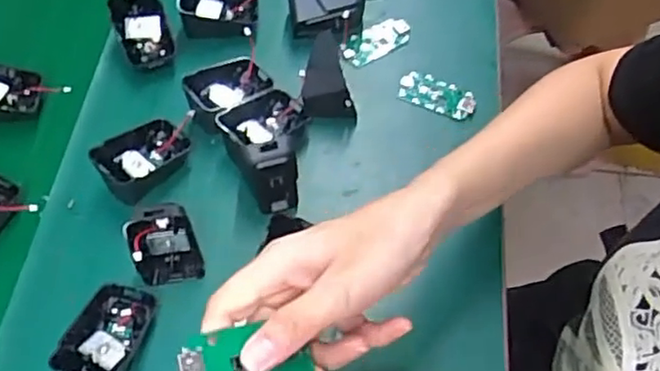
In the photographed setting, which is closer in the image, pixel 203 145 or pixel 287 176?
pixel 287 176

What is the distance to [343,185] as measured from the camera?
48.7 cm

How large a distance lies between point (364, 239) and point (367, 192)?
0.182 metres

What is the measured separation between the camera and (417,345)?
0.431 m

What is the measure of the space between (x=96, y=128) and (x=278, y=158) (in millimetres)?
176

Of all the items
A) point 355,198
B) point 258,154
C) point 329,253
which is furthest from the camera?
point 355,198

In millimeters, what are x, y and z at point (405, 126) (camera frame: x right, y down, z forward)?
(63, -49, 521)

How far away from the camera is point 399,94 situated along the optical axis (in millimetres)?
535

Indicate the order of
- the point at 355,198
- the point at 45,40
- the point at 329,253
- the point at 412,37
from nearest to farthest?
1. the point at 329,253
2. the point at 355,198
3. the point at 412,37
4. the point at 45,40

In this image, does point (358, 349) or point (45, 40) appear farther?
point (45, 40)

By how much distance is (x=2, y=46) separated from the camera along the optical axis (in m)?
1.288

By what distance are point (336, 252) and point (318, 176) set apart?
19.3 centimetres

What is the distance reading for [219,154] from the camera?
499mm

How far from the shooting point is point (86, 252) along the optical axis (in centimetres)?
46.8

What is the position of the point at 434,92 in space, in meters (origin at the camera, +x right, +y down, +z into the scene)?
(0.089, -0.079, 0.532)

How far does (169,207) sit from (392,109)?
0.213 meters

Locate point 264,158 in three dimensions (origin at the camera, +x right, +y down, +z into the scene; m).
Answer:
(-0.045, -0.019, 0.429)

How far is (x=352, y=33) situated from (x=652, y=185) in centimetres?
31.8

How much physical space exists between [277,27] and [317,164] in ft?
0.492

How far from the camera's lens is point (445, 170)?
1.134 ft

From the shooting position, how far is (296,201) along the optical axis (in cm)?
47.6

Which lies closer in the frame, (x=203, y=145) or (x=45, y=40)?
(x=203, y=145)

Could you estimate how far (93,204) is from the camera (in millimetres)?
485
